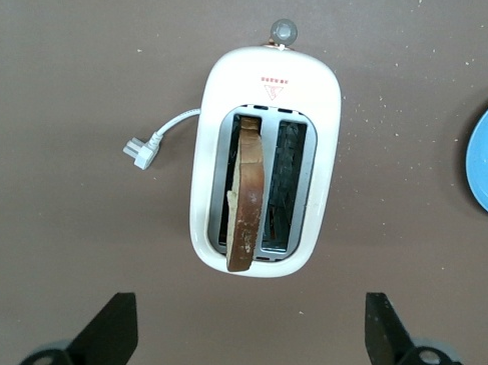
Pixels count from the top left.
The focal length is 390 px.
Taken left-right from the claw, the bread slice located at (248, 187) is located 11 millimetres to the left.
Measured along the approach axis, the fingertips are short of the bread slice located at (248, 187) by 125 millimetres.
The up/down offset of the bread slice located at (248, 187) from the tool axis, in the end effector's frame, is 27 millimetres up.
